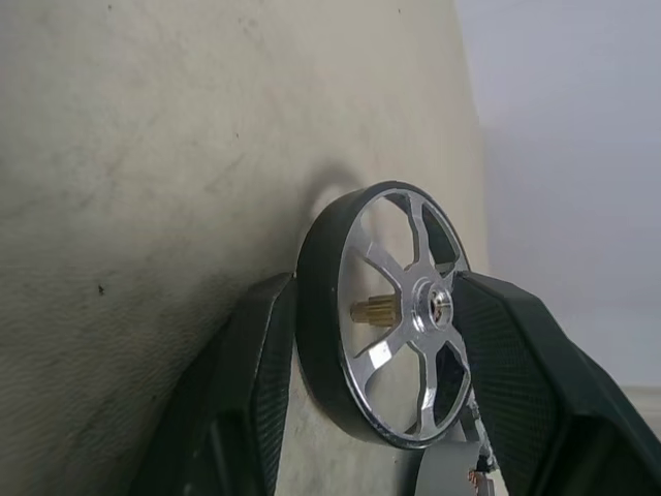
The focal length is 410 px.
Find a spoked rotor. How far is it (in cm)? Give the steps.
Location: (381, 353)
Endpoints: (378, 184), (386, 441)
Size in pixels = sqrt((386 - 378)^2 + (441 - 184)^2) = 257 px
Actual size ≈ 7.4 cm
Depth = focal length * actual size / size in pixels = 410 * 7.4 / 257 = 11.8 cm
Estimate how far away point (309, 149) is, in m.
0.128
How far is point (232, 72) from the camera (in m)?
0.100
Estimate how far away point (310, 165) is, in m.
0.127
